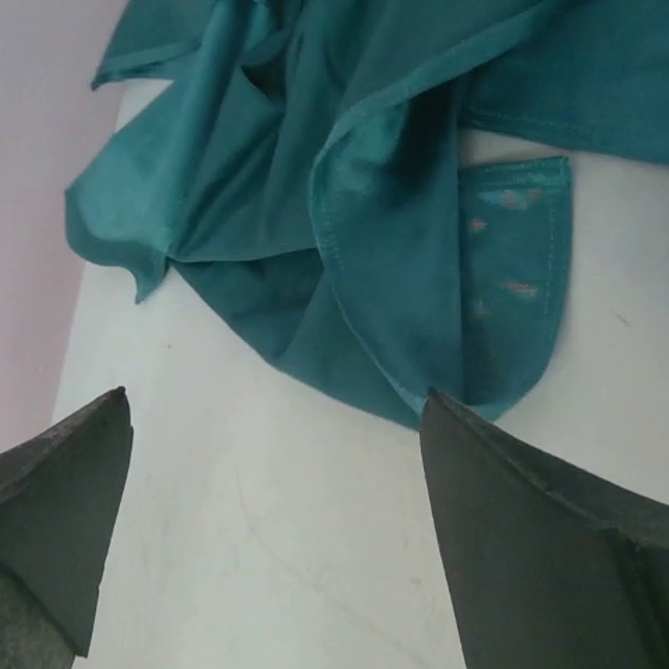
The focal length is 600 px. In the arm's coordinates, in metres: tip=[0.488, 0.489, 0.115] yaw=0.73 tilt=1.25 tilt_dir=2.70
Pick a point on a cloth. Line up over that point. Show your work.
Cloth: pixel (372, 257)
Going straight down, the gripper lands at: (480, 413)
Error right in the picture ~ -0.029 m
Error up in the picture ~ 0.059 m
Picture right, in the arm's axes = (cos(yaw), sin(yaw)) = (cos(0.73), sin(0.73)) = (0.745, 0.667)
Picture up, in the arm's axes = (-sin(yaw), cos(yaw)) = (-0.667, 0.745)
Move = error right * picture right + error up * picture up = -0.029 * (0.745, 0.667) + 0.059 * (-0.667, 0.745) = (-0.061, 0.025) m
Target = tip + move = (0.488, 0.489) + (-0.061, 0.025) = (0.427, 0.514) m
Length of the move = sqrt((-0.061)**2 + 0.025**2) = 0.066 m
Lined up already (within 0.02 m)? 0.066 >= 0.02, so no
